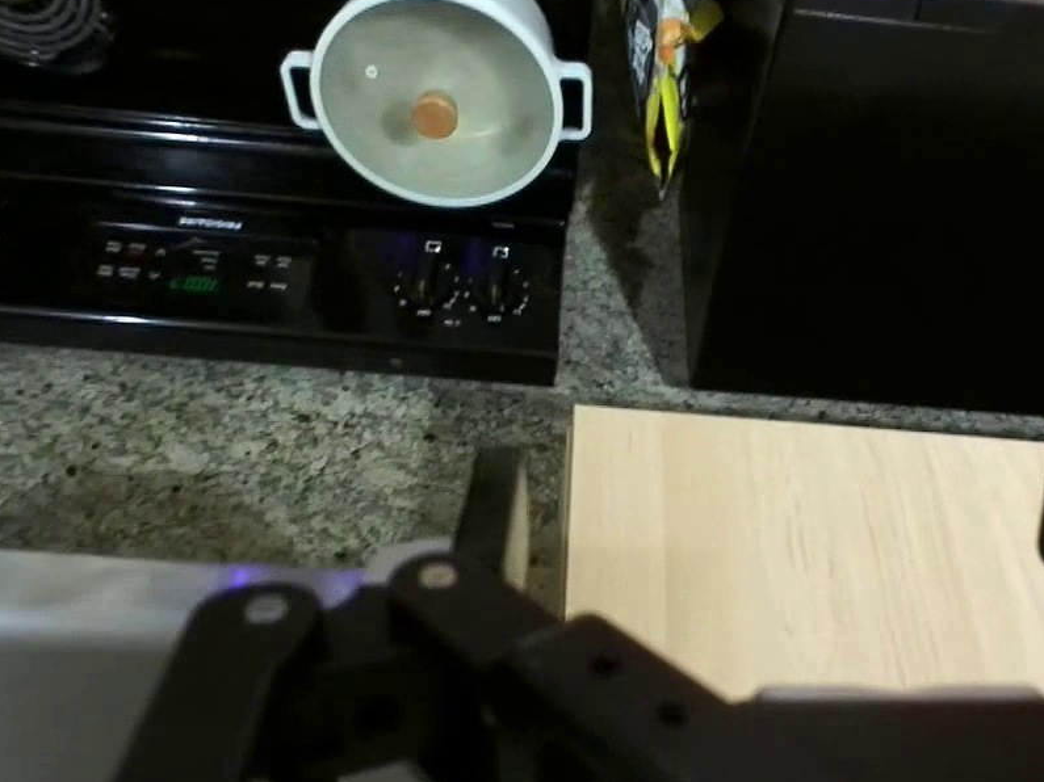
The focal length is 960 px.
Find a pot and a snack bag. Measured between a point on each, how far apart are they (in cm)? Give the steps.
Pot: at (434, 70), depth ≈ 97.9 cm
Snack bag: at (674, 13), depth ≈ 85.2 cm
Gap in the image plane ≈ 23.6 cm
Depth gap = 97.9 - 85.2 = 12.7 cm
Total distance = √(gap in the image plane² + depth gap²) = √(23.6² + 12.7²) = 26.8 cm
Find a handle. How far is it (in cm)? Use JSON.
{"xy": [300, 59], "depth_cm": 95.4}
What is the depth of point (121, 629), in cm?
40.3
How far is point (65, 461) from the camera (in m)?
0.966
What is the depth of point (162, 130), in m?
1.140
